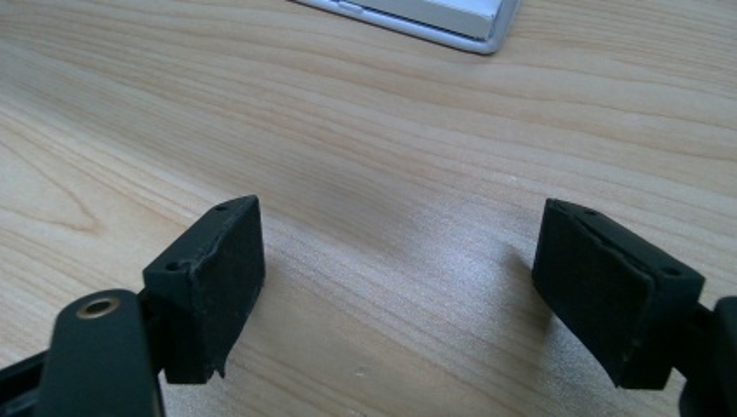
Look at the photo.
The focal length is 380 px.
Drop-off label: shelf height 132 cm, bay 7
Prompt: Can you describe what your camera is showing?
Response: Two black gripper fingers are open above a light wood-grain surface, with part of a pale grey and white object at the top edge.

Prompt: Camera distance of the spot at (433, 343)? Reply in plain English.
Response: In camera coordinates, the spot at (433, 343) has a depth of 0.096 meters.

Prompt: Depth reading at the spot at (381, 299)? Reply in plain English.
Response: From the lens, the spot at (381, 299) is about 0.102 meters away.

Prompt: Going by depth from the camera, is the spot at (263, 341) the nearer one relative to the spot at (318, 169)?
Response: Yes.

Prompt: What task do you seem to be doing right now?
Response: Unclear; the gripper is open and empty

Prompt: I'd like to know which is nearer the camera: the wooden table at (365, 122) or the spot at (628, 337). Reply in plain English.
Response: Checking the wooden table at (365, 122) against the spot at (628, 337), the one with less depth is the spot at (628, 337).

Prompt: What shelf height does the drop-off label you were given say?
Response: 132 cm

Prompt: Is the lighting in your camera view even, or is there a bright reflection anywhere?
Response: A soft reflection near the centre

